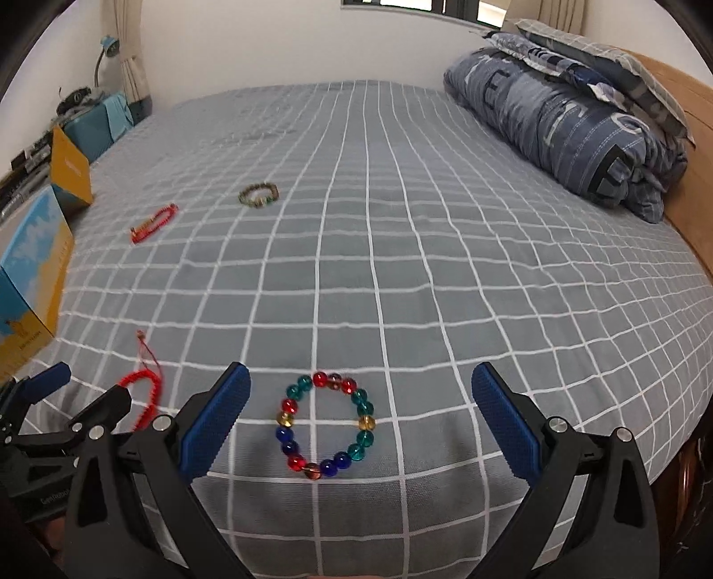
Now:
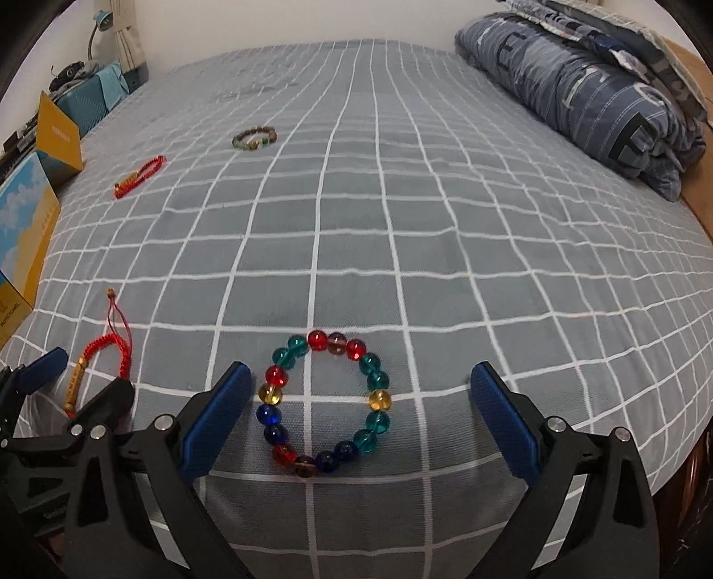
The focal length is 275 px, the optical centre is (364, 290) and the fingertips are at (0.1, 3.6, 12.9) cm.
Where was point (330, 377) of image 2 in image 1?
[329, 407]
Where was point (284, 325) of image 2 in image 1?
[293, 367]
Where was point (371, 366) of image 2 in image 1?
[360, 398]
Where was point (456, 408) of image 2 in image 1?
[425, 428]
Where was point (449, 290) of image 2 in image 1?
[423, 338]
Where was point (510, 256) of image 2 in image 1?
[478, 305]
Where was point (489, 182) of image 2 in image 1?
[465, 236]
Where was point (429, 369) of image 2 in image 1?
[405, 400]
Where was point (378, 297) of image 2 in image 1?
[365, 345]
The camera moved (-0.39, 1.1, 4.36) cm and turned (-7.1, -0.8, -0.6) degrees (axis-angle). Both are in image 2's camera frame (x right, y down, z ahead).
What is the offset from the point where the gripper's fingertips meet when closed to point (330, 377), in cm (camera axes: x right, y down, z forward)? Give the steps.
Match in image 1: (329, 407)
Lens distortion: too large to triangulate
Depth: about 12.0 cm
Right of the camera: about -1.6 cm
Down from the camera: about 4.0 cm
Offset = (right, down, depth) - fingertips = (-1.6, 4.0, 12.0) - (0.1, 3.6, 12.9) = (-1.7, 0.4, -0.9) cm
If I closed now, would that point be between the fingertips? yes
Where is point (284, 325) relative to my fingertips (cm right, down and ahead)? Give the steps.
Match in image 1: (293, 367)
Lens distortion: too large to triangulate
Depth: about 13.4 cm
Right of the camera = (x - centre x) * depth / focal length = (284 - 364) * 13.4 / 275 = -3.9 cm
Down from the camera = (y - centre y) * depth / focal length = (325 - 290) * 13.4 / 275 = 1.7 cm
Offset = (right, down, depth) - fingertips = (-3.9, 1.7, 13.4) - (0.1, 3.6, 12.9) = (-4.0, -1.9, 0.5) cm
If I closed now, would that point be between the fingertips? maybe
